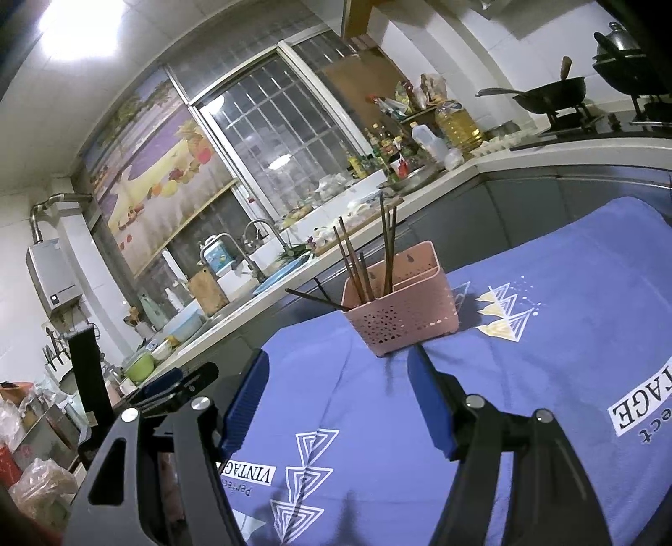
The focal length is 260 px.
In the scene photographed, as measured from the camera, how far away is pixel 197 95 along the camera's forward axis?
1164 millimetres

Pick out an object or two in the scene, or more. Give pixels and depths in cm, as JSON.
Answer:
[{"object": "holder", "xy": [399, 311], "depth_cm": 36.9}, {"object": "cloth", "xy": [546, 370], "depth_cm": 20.7}]

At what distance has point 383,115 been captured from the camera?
117.8 cm

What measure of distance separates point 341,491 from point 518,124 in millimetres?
1441

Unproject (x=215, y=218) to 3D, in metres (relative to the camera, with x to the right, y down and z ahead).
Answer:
(-0.761, -0.429, 1.433)

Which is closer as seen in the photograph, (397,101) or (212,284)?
(397,101)

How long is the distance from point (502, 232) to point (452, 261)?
0.904 ft

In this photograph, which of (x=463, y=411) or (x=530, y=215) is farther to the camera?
(x=530, y=215)

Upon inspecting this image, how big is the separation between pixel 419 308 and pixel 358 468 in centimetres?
23.6

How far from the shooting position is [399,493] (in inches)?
7.88

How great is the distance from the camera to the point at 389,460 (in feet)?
0.806

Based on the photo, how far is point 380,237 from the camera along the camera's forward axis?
87.7 centimetres

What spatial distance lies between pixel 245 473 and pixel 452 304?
438 mm

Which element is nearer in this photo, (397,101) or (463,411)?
(463,411)

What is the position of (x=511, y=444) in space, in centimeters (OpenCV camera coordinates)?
(5.7, 5.1, 5.8)

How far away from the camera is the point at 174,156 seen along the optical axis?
126.2 cm

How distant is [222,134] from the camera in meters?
1.315

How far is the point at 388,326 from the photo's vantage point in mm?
387
